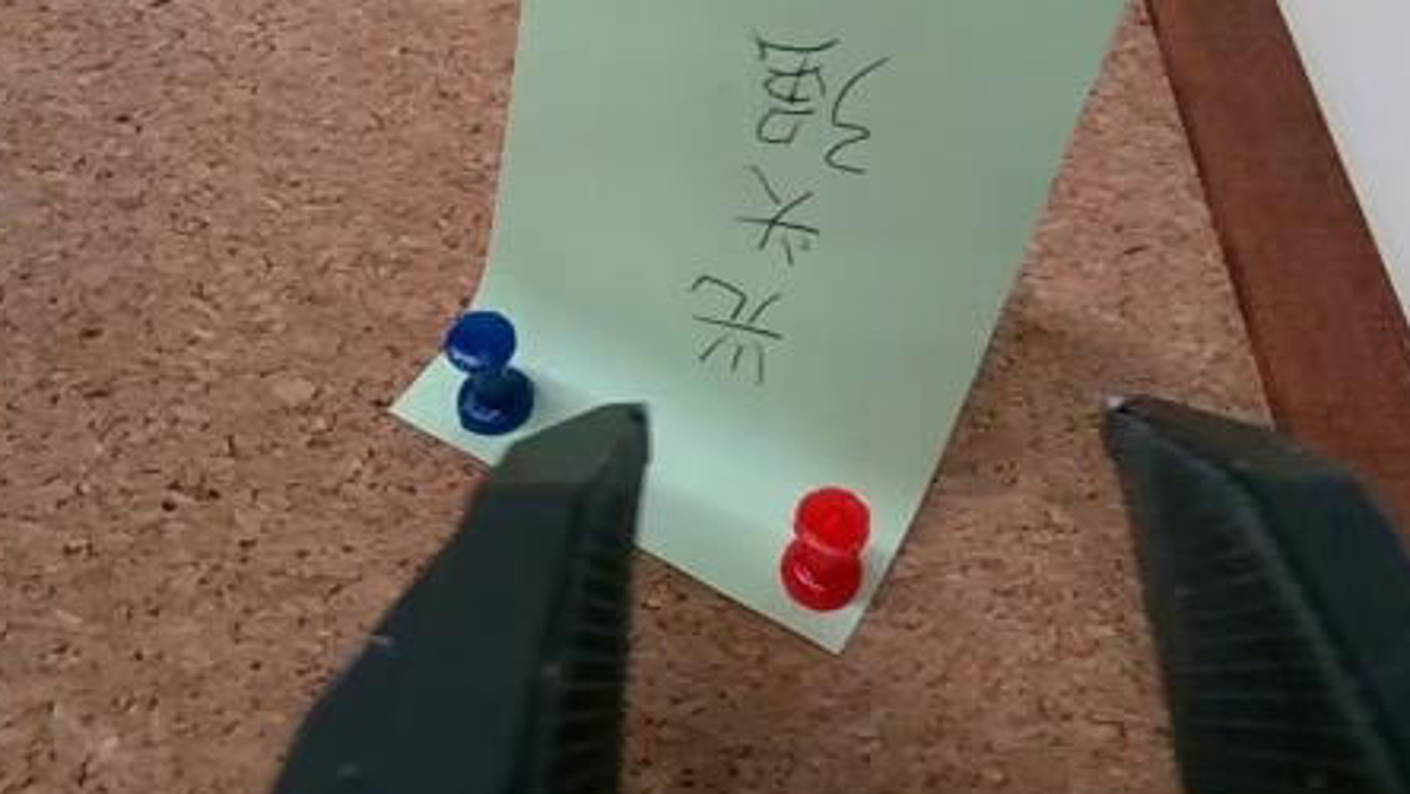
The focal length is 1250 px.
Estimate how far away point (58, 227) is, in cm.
13.4
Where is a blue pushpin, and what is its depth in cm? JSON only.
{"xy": [487, 370], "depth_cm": 11.6}
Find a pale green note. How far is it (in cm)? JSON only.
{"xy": [817, 176], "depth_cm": 10.9}
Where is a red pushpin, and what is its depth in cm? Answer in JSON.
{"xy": [830, 541], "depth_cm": 10.6}
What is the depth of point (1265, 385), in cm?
13.3
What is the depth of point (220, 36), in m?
0.155
